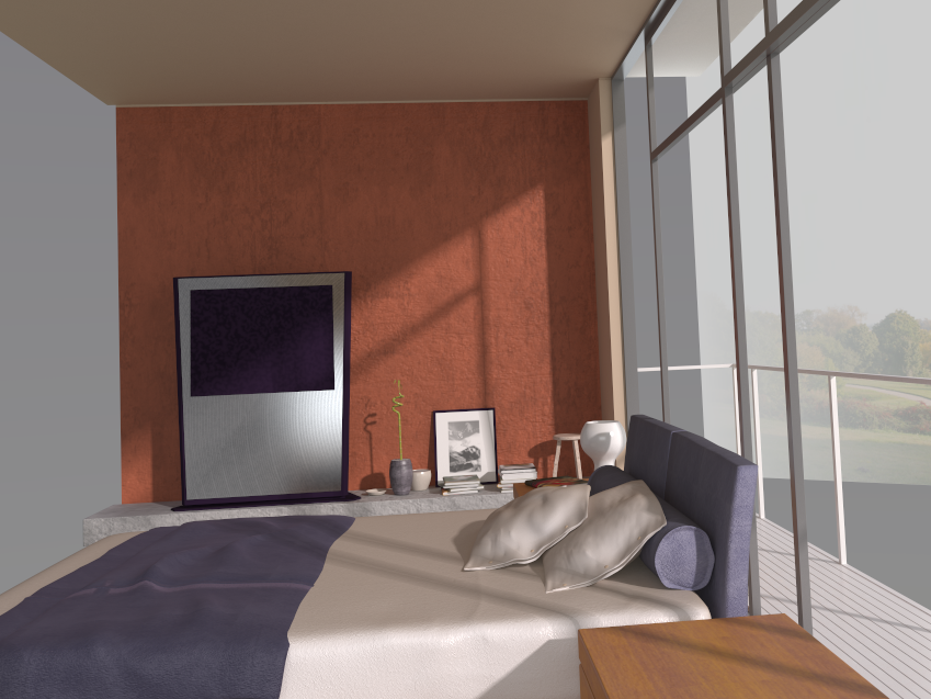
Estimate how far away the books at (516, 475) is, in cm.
689.5
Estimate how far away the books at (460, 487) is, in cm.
688.2
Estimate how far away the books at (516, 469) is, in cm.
690.3
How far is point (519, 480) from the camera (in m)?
6.880
